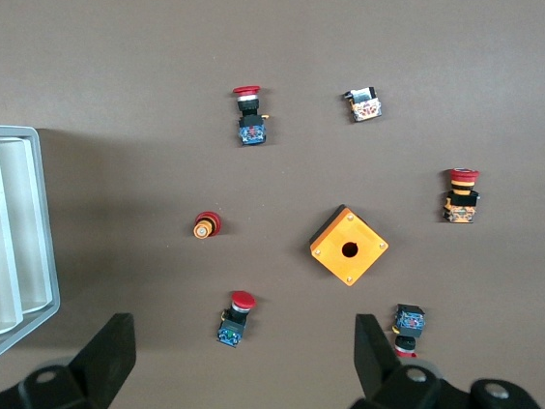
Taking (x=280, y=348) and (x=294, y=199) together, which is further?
(x=280, y=348)

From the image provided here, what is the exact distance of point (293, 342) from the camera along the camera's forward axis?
59.0cm

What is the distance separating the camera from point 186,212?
1.828ft

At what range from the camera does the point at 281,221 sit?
21.84 inches

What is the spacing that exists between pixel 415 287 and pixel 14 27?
0.688 m

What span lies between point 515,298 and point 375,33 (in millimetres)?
445

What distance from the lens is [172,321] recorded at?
590mm

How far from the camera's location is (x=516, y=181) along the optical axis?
0.532 metres

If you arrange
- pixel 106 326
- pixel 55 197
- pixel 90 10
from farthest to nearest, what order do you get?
1. pixel 55 197
2. pixel 90 10
3. pixel 106 326

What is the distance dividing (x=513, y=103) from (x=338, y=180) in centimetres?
26.5

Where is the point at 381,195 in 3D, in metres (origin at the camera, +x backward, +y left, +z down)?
(-0.542, -0.158, -0.013)

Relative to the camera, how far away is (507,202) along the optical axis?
538mm

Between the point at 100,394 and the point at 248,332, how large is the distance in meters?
0.487

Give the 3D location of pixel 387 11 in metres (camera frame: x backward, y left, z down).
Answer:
(-0.496, -0.155, -0.261)

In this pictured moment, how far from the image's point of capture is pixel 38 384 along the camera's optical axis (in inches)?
4.03

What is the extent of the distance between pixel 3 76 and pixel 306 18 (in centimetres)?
43.7

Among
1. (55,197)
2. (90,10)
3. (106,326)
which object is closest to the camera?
(106,326)

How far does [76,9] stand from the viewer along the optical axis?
0.510m

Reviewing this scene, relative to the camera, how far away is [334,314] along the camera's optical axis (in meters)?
0.579

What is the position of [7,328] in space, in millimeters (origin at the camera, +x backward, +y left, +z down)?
(-495, 349, 163)

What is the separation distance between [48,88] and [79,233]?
215mm

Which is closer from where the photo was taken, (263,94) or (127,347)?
(127,347)
